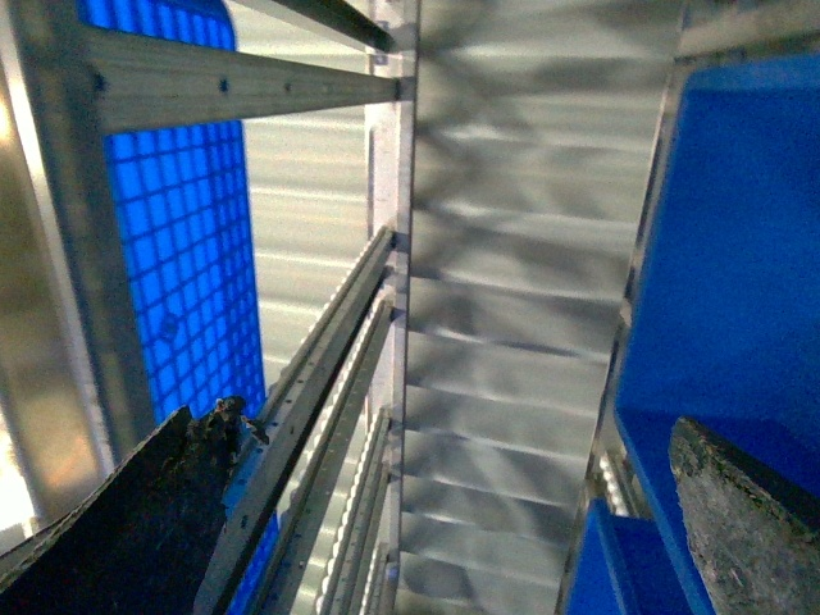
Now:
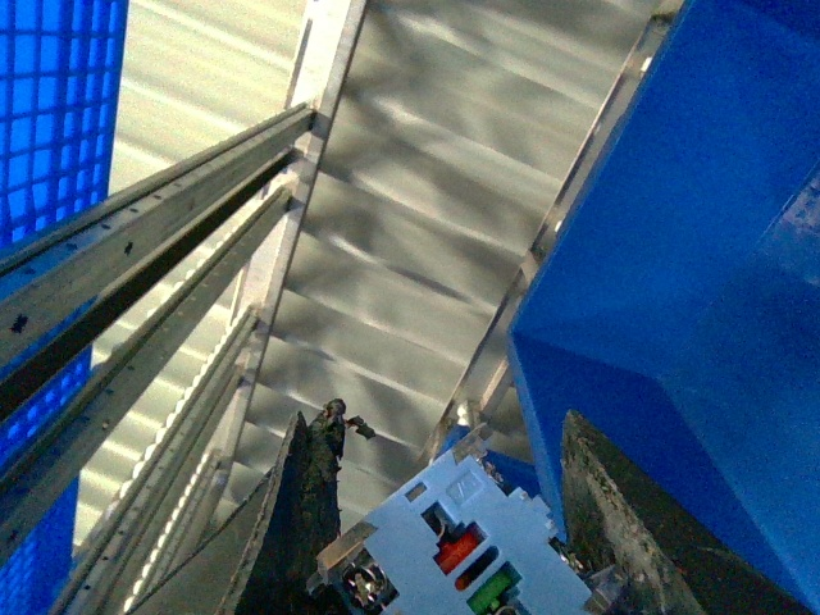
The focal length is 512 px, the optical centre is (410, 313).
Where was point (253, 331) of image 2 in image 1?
[389, 431]
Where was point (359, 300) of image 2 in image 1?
[476, 378]
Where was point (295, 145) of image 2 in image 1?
[386, 263]
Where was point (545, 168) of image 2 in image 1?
[617, 215]
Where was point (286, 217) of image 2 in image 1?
[393, 326]
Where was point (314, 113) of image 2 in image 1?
[394, 234]
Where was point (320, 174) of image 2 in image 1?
[412, 279]
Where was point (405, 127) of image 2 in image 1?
[475, 217]
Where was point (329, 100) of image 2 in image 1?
[404, 219]
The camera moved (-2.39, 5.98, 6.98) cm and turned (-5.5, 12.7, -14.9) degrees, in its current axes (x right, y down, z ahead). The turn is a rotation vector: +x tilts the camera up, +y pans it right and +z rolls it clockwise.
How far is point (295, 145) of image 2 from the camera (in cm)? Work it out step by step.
Same point in image 1: (386, 263)
Lens distortion: small
Without the rotation = (386, 263) rotated by (5.5, -12.7, 14.9) degrees = (290, 191)
Shift in y = 191 − 145 = 46 px
Pixels from centre = 191 − 313 = -122 px
Depth = (focal length × move down − pixels from centre × move ahead) ÷ shift = (512 × 5.98 − (-122) × 6.98) ÷ 46 = (3061.76 − (-851.56)) ÷ 46 = 3913.32 ÷ 46 = 85.1 cm
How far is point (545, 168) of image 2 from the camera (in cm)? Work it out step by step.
Same point in image 1: (617, 215)
Lens distortion: small
Without the rotation = (617, 215) rotated by (5.5, -12.7, 14.9) degrees = (521, 212)
Shift in y = 212 − 168 = 44 px
Pixels from centre = 212 − 313 = -101 px
Depth = (focal length × move down − pixels from centre × move ahead) ÷ shift = (512 × 5.98 − (-101) × 6.98) ÷ 44 = (3061.76 − (-704.98)) ÷ 44 = 3766.74 ÷ 44 = 85.6 cm
